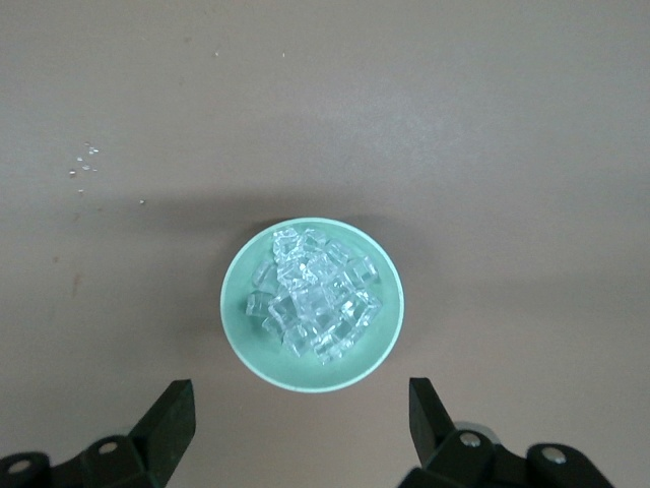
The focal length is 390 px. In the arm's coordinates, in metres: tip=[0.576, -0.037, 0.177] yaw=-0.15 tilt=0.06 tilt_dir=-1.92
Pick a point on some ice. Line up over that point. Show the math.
Ice: pixel (316, 301)
Spot straight below the gripper: (313, 289)
Error right in the image ≈ 0.003 m
Error up in the image ≈ -0.011 m
Image right, in the arm's axes = (cos(yaw), sin(yaw)) = (cos(-0.15), sin(-0.15)) = (0.989, -0.149)
Image up, in the arm's axes = (-sin(yaw), cos(yaw)) = (0.149, 0.989)
Move = error right × image right + error up × image up = 0.003 × (0.989, -0.149) + (-0.011) × (0.149, 0.989) = (0.001, -0.011) m
Goal = tip + move = (0.576, -0.037) + (0.001, -0.011) = (0.577, -0.048) m
Distance to move = √(0.001² + (-0.011)²) = 0.011 m
Lined up already (within 0.02 m)? 0.011 < 0.02, so yes
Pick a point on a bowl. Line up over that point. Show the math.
Bowl: pixel (245, 340)
Spot straight below the gripper: (313, 289)
Error right in the image ≈ -0.053 m
Error up in the image ≈ -0.037 m
Image right, in the arm's axes = (cos(yaw), sin(yaw)) = (cos(-0.15), sin(-0.15)) = (0.989, -0.149)
Image up, in the arm's axes = (-sin(yaw), cos(yaw)) = (0.149, 0.989)
Move = error right × image right + error up × image up = -0.053 × (0.989, -0.149) + (-0.037) × (0.149, 0.989) = (-0.058, -0.029) m
Goal = tip + move = (0.576, -0.037) + (-0.058, -0.029) = (0.518, -0.066) m
Distance to move = √((-0.058)² + (-0.029)²) = 0.065 m
Lined up already (within 0.02 m)? 0.065 ≥ 0.02, so no
